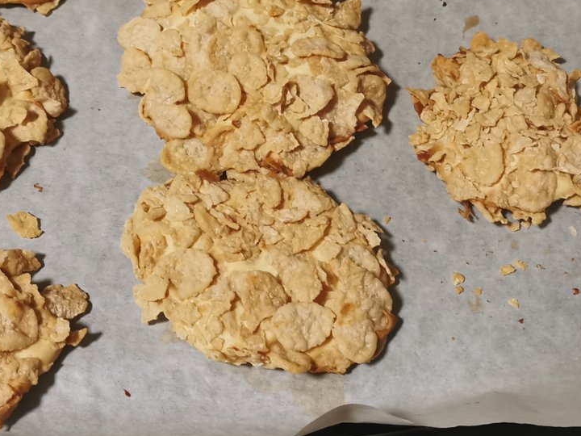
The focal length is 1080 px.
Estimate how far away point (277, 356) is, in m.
0.373
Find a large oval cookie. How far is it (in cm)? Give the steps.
Position in the image: (262, 270)
Opposite edges: (127, 226), (392, 317)
Size in the image = sqrt((392 - 127)^2 + (317 - 226)^2) = 280 px
True size: about 9.9 cm
Depth = focal length * true size / size in the image = 1080 * 9.9 / 280 = 38.2 cm
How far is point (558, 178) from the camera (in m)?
0.399
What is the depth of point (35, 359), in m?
0.372
